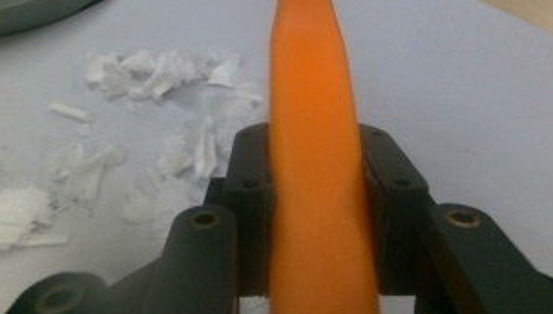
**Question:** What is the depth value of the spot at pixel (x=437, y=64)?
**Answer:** The depth is 25.8 centimetres.

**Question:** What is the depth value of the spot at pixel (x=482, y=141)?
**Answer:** The depth is 22.7 centimetres.

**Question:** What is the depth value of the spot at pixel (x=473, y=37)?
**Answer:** The depth is 27.2 centimetres.

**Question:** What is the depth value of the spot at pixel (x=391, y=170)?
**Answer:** The depth is 8.0 centimetres.

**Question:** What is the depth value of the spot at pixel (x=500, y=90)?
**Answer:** The depth is 24.8 centimetres.

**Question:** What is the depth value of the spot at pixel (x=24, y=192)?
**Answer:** The depth is 20.5 centimetres.

